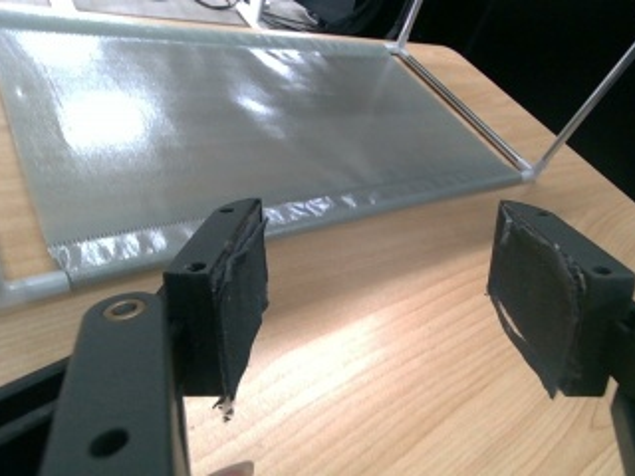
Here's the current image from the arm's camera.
Next: pixel [356, 197] or pixel [512, 288], which is closer to the camera? Tell me briefly.

Pixel [512, 288], it seems.

Less than 0.14 metres between the lens and pixel [554, 336]? (yes/no)

yes

Quick one: pixel [578, 451] nearer the lens than pixel [189, 66]? (yes/no)

yes

